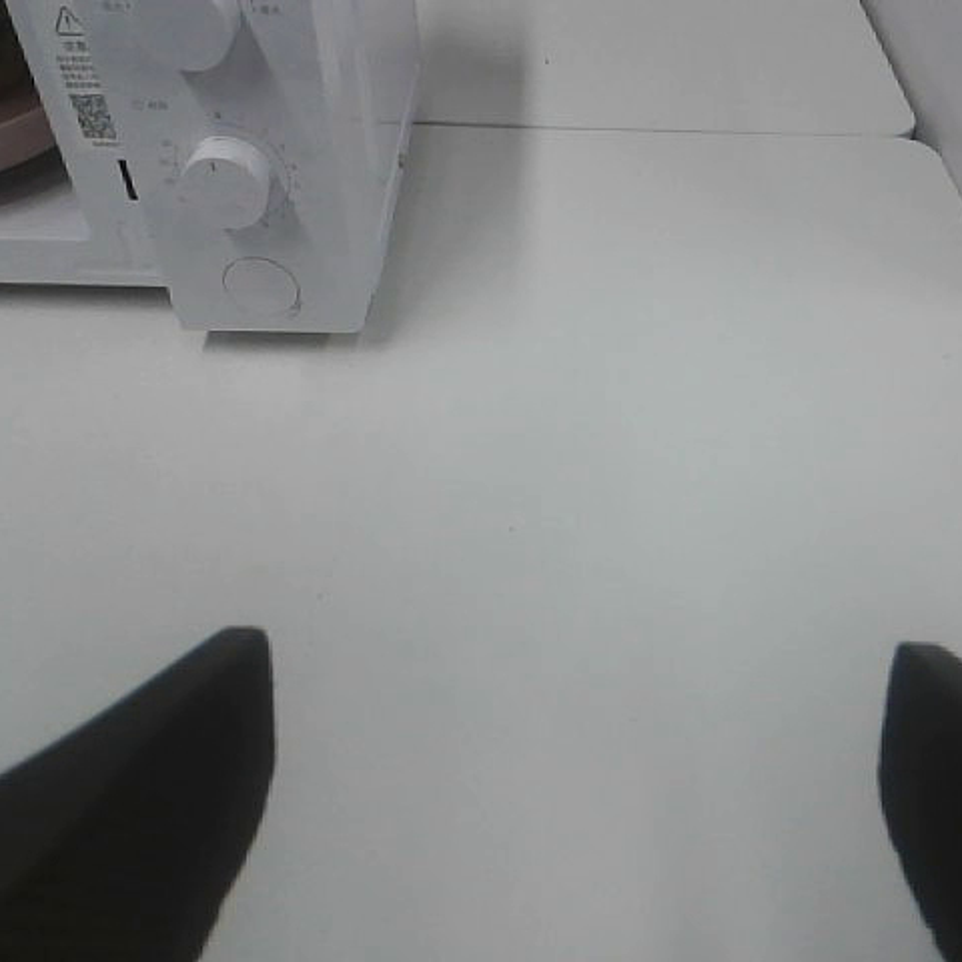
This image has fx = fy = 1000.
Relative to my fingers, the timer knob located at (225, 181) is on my left.
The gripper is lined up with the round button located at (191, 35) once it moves 14.6 centimetres left and 8.1 centimetres up.
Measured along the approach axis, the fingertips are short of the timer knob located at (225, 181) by 34.6 centimetres.
